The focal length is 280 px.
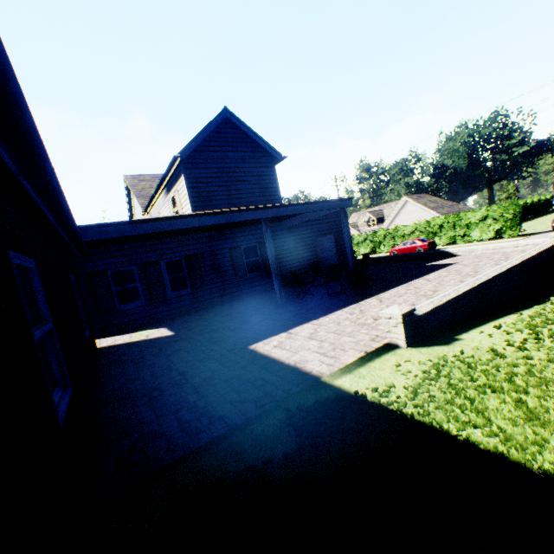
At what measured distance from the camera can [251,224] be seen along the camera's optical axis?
1399cm

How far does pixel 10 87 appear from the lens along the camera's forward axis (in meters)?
1.51

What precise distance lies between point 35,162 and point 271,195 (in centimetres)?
1364

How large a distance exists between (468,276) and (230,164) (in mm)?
11489

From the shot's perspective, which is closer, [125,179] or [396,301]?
[396,301]

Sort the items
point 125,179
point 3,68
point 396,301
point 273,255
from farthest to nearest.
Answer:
point 125,179 → point 273,255 → point 396,301 → point 3,68

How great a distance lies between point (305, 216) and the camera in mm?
13898

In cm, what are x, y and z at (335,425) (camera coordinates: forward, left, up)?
(307, -65, -165)

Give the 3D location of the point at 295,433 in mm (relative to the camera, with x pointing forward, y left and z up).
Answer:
(3078, -207, -1736)

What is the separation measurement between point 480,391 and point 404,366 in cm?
106

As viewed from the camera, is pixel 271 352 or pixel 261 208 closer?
pixel 271 352

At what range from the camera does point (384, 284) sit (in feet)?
32.6

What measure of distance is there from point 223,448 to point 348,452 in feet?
4.45

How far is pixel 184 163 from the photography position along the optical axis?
12.9 m

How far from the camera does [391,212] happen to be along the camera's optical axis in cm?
4609

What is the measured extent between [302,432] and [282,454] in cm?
39

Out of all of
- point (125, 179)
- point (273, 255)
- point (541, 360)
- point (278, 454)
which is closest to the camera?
point (278, 454)

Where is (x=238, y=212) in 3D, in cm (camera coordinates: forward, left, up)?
(872, 121, 203)

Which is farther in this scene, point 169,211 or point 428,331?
point 169,211

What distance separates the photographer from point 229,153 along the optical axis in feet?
46.3

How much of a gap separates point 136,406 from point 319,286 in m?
9.09

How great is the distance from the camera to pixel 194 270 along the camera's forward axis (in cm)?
1295

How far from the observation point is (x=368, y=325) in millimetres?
5969
